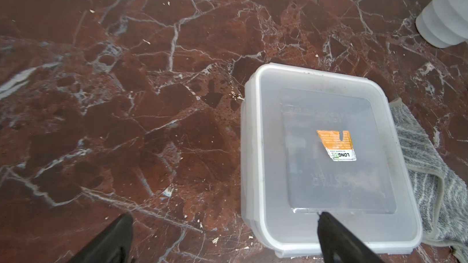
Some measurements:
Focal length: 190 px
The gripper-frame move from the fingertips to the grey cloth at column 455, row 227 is 32.2 cm to the right, 16.8 cm down and 11.2 cm forward.
